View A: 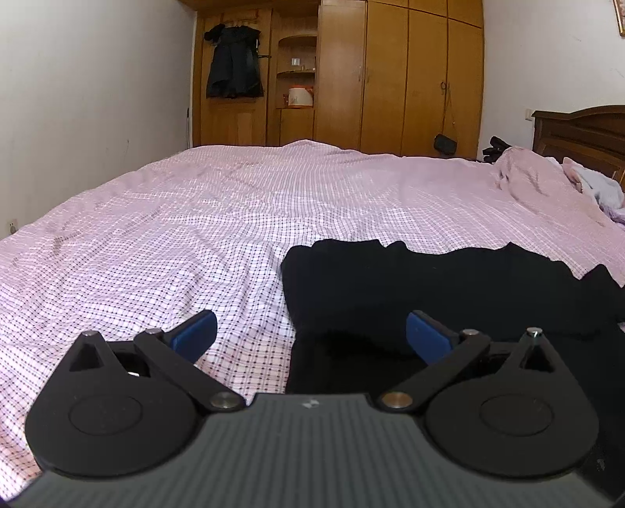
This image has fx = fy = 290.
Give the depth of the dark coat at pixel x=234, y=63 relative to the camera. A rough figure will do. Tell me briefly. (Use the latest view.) It's about 2.7 m away.
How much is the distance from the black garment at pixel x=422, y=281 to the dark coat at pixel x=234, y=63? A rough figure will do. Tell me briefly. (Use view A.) ~3.2 m
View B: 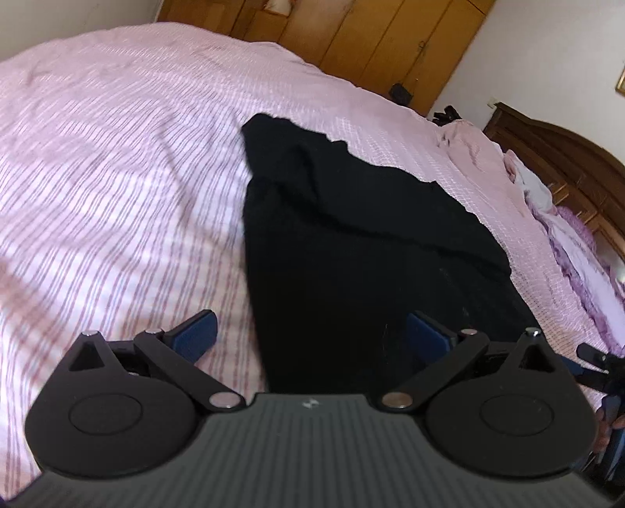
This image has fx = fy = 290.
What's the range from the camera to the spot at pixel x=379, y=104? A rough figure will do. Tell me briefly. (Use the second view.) Its depth is about 1.1 m.
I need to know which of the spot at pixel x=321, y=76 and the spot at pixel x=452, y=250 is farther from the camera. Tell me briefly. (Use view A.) That would be the spot at pixel x=321, y=76.
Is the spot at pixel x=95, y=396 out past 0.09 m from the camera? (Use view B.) no
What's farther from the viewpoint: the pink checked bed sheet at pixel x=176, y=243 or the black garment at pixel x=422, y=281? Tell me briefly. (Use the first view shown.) That's the pink checked bed sheet.
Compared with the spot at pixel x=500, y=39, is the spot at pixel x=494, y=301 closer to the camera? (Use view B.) yes
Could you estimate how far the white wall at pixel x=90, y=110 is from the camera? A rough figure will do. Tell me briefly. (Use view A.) Estimated at 1.5 m.
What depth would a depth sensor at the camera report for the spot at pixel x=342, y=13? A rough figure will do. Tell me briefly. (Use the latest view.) Maybe 2.0 m.
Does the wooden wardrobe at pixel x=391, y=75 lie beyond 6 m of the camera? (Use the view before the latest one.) no
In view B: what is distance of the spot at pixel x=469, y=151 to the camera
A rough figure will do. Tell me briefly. 1.2 m or so.
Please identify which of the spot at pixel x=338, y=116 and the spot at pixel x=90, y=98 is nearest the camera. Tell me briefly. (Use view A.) The spot at pixel x=90, y=98 is closer to the camera.
